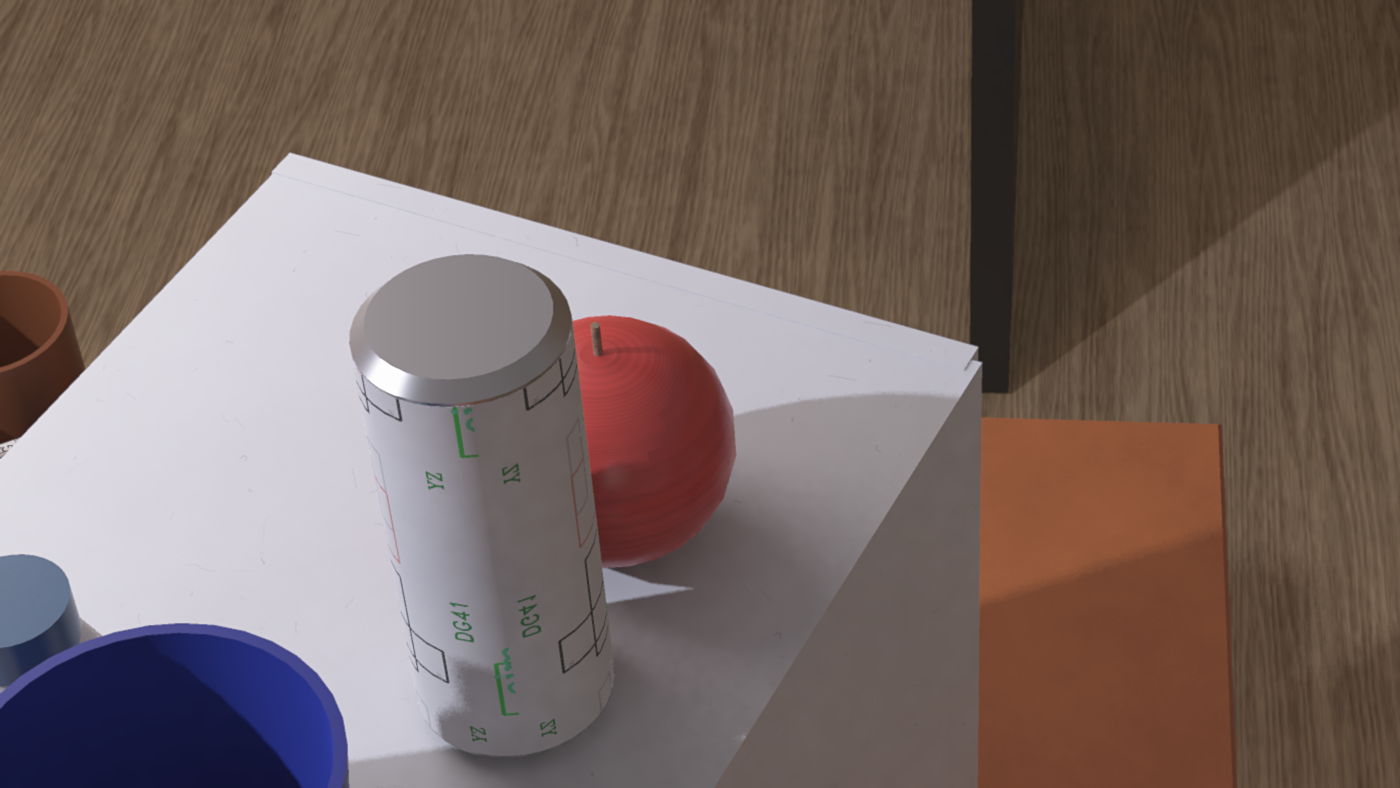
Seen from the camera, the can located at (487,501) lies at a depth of 0.67 meters.
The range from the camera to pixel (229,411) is 0.85 meters.
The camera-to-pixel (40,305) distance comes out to 1.30 meters.
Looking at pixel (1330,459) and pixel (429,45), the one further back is pixel (429,45).
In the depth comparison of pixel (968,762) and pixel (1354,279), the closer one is pixel (968,762).
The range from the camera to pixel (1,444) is 1.23 meters.
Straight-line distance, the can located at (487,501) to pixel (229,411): 0.20 meters.
